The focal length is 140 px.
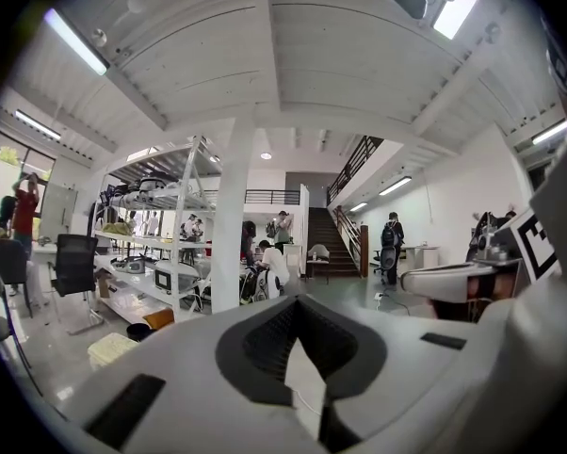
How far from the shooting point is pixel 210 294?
1.435m

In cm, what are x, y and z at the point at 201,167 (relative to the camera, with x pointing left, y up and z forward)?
(87.7, 63.1, 133.8)

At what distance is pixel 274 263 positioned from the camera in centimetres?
204.6

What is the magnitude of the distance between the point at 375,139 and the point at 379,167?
3.165 feet

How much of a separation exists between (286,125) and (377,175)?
232.2 cm

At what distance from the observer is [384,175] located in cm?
268.6

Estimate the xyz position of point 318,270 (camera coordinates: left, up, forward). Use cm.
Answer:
(-80.5, -100.8, 312.6)

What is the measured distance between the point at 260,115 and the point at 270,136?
16.451ft

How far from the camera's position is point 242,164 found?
55.30 inches

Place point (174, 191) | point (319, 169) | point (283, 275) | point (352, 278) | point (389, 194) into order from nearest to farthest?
point (174, 191), point (283, 275), point (352, 278), point (389, 194), point (319, 169)

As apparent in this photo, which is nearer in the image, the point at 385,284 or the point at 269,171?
the point at 385,284

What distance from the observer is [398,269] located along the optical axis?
98.84 inches

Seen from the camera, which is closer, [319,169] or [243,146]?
[243,146]

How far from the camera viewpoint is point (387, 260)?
7.602 feet

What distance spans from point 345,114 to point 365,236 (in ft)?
8.399

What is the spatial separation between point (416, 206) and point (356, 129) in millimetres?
2420

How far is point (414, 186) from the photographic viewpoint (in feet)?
8.076

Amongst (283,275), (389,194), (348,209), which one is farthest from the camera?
(348,209)

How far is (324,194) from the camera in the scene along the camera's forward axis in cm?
671.1

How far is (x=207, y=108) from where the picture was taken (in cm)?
147.0

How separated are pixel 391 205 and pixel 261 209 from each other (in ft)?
17.005

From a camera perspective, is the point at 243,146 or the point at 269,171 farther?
the point at 269,171

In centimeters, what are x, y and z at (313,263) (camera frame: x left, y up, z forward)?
(-56.6, -69.8, 264.5)
